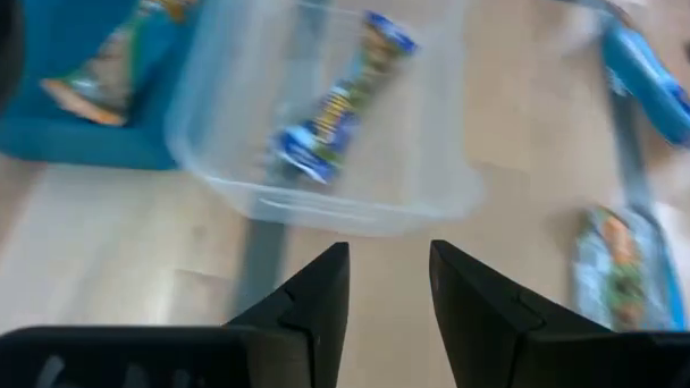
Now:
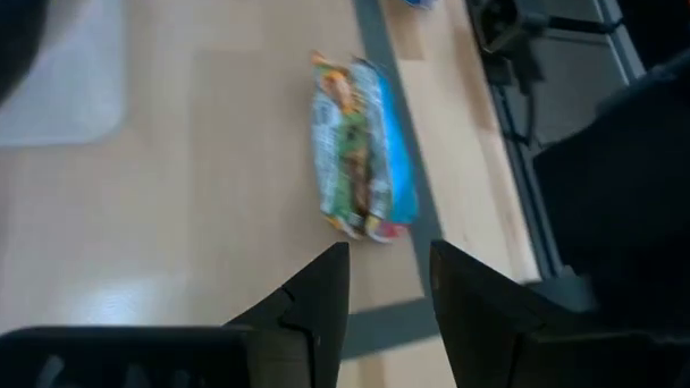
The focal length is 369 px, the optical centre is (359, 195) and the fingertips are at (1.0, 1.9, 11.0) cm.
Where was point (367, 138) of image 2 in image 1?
[639, 295]
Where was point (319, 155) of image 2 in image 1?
[582, 299]
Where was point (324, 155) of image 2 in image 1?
[587, 300]
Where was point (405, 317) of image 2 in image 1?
out of view
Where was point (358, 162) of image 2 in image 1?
[628, 320]
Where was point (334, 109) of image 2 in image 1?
[604, 254]
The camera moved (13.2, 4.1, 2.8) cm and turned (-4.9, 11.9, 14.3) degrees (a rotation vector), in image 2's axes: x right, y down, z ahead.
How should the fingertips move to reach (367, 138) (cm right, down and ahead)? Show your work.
Match in image 1: (639, 295)
Lens distortion: small
Corrected for the turn = (639, 295) rotated by (4.9, -11.9, -14.3) degrees = (541, 198)
Shift in x = 541 - 367 = 174 px
Pixels from centre = 541 - 359 = 182 px
Depth = (focal length * move right - pixels from centre * move ahead) / shift = (369 * 13.2 - 182 * 2.8) / 174 = (4870.8 - 509.6) / 174 = 4361.2 / 174 = 25.1 cm
Right of the camera = (x - centre x) * depth / focal length = (367 - 359) * 25.1 / 369 = 0.5 cm
Down from the camera = (y - centre y) * depth / focal length = (138 - 195) * 25.1 / 369 = -3.9 cm
From the fingertips = (right, down, depth) - fingertips = (0.5, -3.9, 25.1) - (1.0, 1.9, 11.0) = (-0.5, -5.8, 14.1) cm
Between the fingers? no
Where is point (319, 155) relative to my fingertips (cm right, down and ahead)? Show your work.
Match in image 1: (582, 299)
Lens distortion: small
Corrected for the turn = (582, 299) rotated by (4.9, -11.9, -14.3) degrees = (499, 215)
Shift in x = 499 - 319 = 180 px
Pixels from centre = 499 - 359 = 140 px
Depth = (focal length * move right - pixels from centre * move ahead) / shift = (369 * 13.2 - 140 * 2.8) / 180 = (4870.8 - 392) / 180 = 4478.8 / 180 = 24.9 cm
Right of the camera = (x - centre x) * depth / focal length = (319 - 359) * 24.9 / 369 = -2.7 cm
Down from the camera = (y - centre y) * depth / focal length = (155 - 195) * 24.9 / 369 = -2.7 cm
From the fingertips = (right, down, depth) - fingertips = (-2.7, -2.7, 24.9) - (1.0, 1.9, 11.0) = (-3.7, -4.6, 13.9) cm
Between the fingers? no
